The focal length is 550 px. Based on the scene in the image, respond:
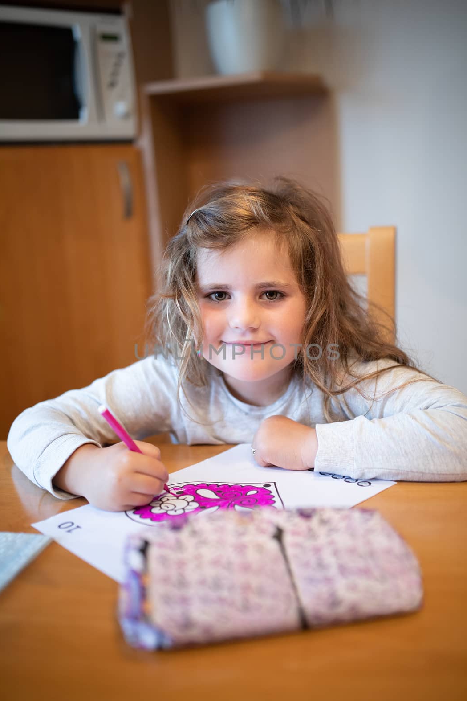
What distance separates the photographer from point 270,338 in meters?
0.75

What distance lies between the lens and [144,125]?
5.43 feet

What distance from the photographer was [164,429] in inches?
36.6

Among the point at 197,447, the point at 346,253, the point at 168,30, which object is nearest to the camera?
the point at 197,447

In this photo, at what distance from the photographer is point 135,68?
1629 millimetres

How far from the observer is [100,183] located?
5.28ft

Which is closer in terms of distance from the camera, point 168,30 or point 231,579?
point 231,579

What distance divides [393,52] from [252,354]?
128cm

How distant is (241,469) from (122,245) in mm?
1153

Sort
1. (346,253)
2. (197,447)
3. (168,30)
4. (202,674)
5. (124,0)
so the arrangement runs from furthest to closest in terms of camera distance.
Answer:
1. (168,30)
2. (124,0)
3. (346,253)
4. (197,447)
5. (202,674)

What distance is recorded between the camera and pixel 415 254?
65.7 inches

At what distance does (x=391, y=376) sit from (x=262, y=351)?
0.19m

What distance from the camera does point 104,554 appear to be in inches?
19.1

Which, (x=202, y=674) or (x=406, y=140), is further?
(x=406, y=140)

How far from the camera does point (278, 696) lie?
12.7 inches

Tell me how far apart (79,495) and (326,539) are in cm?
32

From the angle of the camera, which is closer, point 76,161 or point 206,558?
point 206,558

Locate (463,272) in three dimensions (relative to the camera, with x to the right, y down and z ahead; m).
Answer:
(0.67, -0.23, 1.61)

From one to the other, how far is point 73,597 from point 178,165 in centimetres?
169

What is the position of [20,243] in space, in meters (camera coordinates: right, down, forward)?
(-0.59, -0.30, 1.53)

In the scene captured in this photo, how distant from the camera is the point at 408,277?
1.69 metres

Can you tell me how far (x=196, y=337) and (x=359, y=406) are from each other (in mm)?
255

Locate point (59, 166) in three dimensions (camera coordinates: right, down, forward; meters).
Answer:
(-0.49, -0.51, 1.55)
